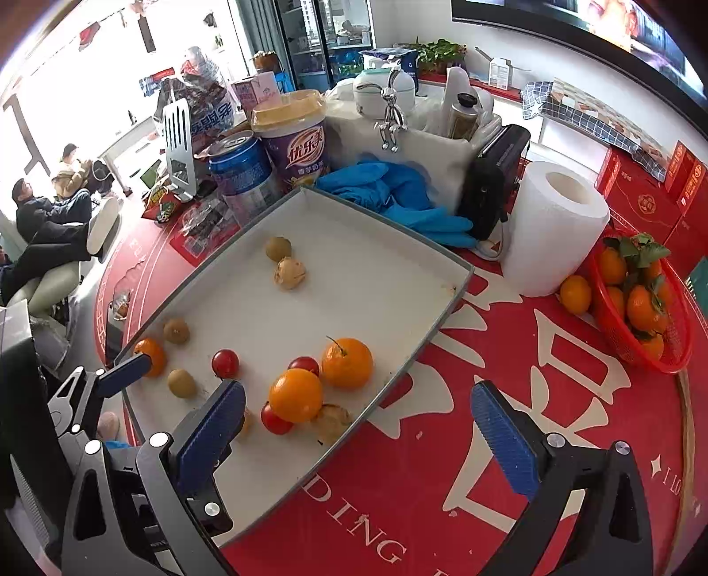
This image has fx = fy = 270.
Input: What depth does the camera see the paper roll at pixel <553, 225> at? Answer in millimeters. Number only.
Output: 152
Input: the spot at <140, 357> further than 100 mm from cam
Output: Yes.
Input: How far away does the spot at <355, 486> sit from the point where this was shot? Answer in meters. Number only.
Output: 0.155
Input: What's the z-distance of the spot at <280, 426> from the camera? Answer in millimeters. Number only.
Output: 166
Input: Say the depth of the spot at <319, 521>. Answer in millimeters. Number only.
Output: 142
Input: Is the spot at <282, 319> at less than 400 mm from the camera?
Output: Yes.
